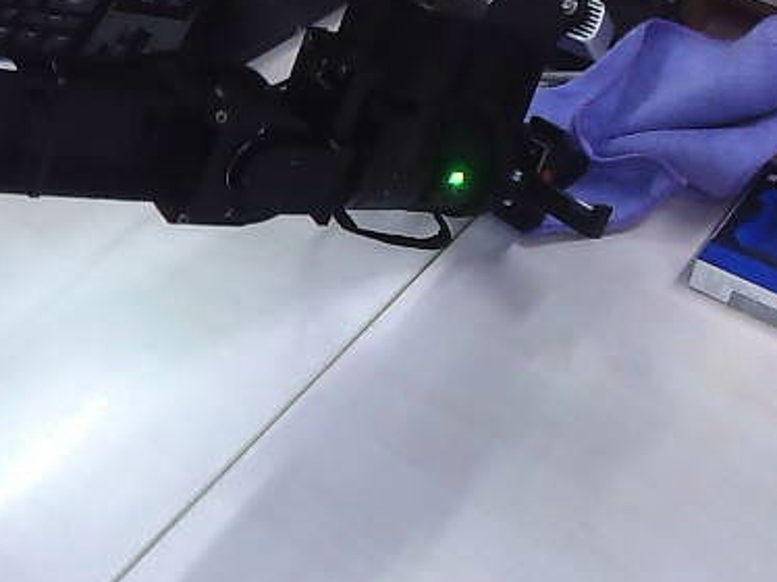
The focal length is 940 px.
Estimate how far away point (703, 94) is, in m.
0.545
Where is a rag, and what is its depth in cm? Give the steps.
Position in the image: (703, 104)
Edge pixels: (660, 20), (736, 193)
Size in the image = √((736 - 660)² + (193 - 20)²) = 189 px
Physical size ≈ 11.9 cm
Distance from the camera = focal length · physical size / size in the image = 940 · 11.9 / 189 = 59.2 cm
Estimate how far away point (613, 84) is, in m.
0.574
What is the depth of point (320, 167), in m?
0.421
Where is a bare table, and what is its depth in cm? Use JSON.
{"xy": [578, 512], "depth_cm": 44.8}
